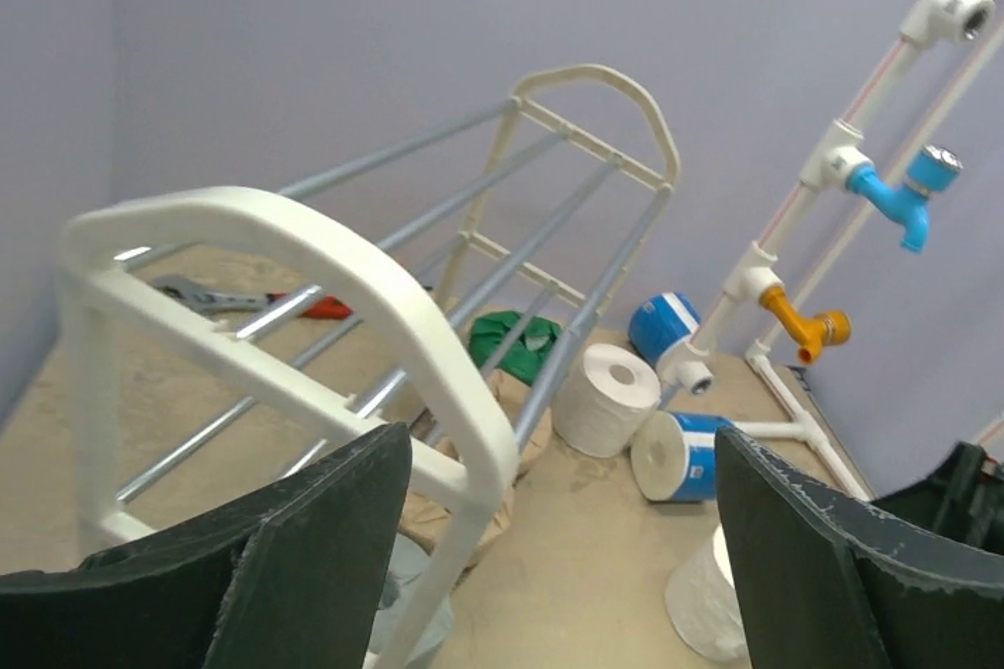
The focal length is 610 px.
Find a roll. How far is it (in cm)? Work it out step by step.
Pixel: (610, 394)
Endpoints: (572, 448), (635, 356)
Size in the image = √((635 − 572)² + (448 − 356)²) = 112 px
Physical size ≈ 14.5 cm
Distance from the camera = focal length × physical size ÷ size in the image = 610 × 14.5 ÷ 112 = 79.0 cm
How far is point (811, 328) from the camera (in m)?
0.628
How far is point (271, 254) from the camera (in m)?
0.190
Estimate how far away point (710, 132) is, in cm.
85.1
